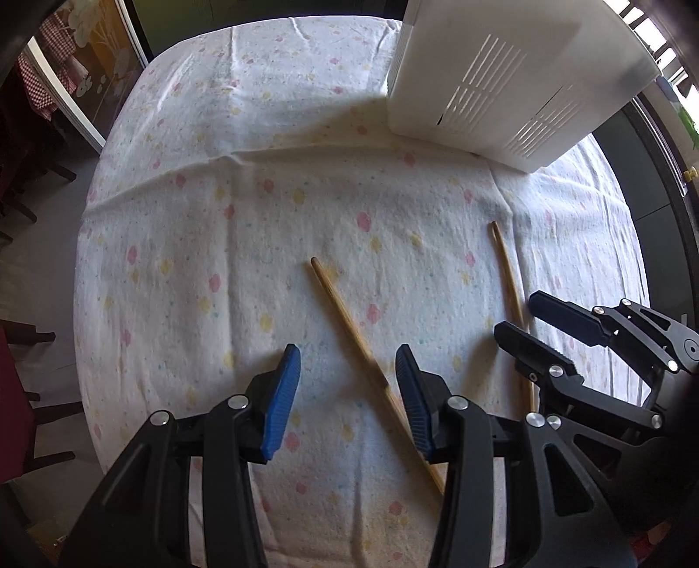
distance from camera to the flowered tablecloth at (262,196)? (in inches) 5.5 inches
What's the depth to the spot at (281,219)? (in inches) 5.5 inches
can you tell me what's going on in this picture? black gripper fingers, one pair with blue on a tip, reach over a table with a speckled white cloth, two thin wooden sticks and a white slotted plastic container.
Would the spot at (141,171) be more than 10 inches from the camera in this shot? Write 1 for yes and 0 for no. 0
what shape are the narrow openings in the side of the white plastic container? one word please slots
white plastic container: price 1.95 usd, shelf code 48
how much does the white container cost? the white container costs 1.95 usd.
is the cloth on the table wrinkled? yes, it has creases
